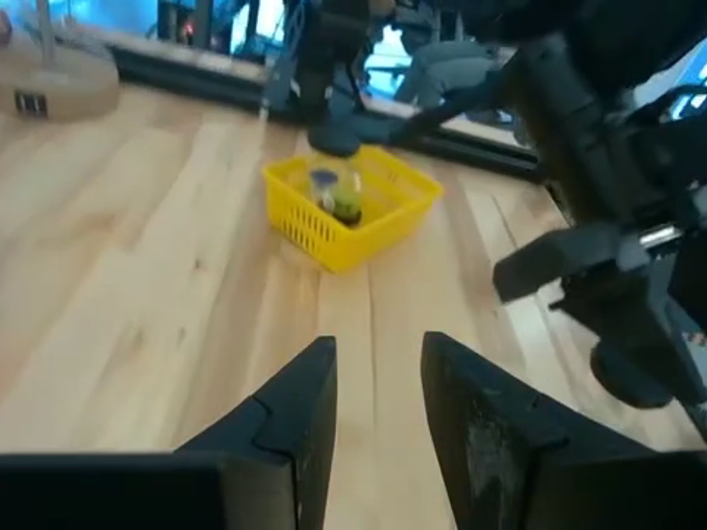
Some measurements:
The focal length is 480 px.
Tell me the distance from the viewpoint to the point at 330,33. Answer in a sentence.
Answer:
The z-distance from the camera to the point at 330,33 is 56.3 centimetres.
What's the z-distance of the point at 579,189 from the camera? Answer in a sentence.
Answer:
The camera sees the point at 579,189 at a depth of 25.9 centimetres.
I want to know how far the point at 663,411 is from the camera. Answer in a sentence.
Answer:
The depth at the point at 663,411 is 39.8 centimetres.
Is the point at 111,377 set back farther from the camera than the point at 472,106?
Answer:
no
